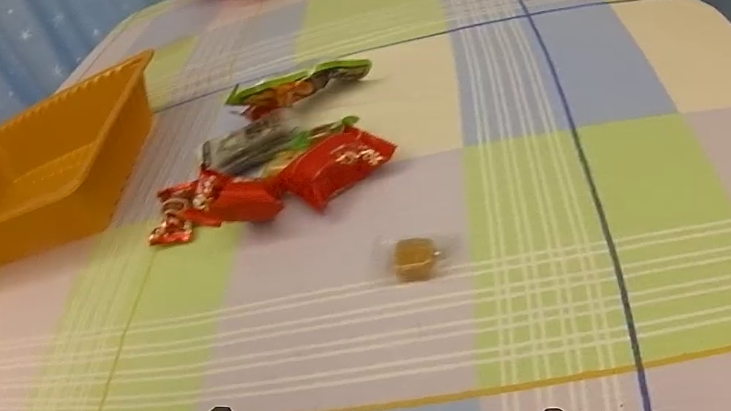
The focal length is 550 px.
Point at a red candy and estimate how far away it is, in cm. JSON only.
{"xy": [353, 153], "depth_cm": 33.2}
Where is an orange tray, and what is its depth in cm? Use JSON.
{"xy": [41, 170], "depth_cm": 52.9}
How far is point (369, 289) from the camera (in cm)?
29.4
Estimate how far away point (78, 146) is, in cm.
52.0
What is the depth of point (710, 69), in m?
0.333
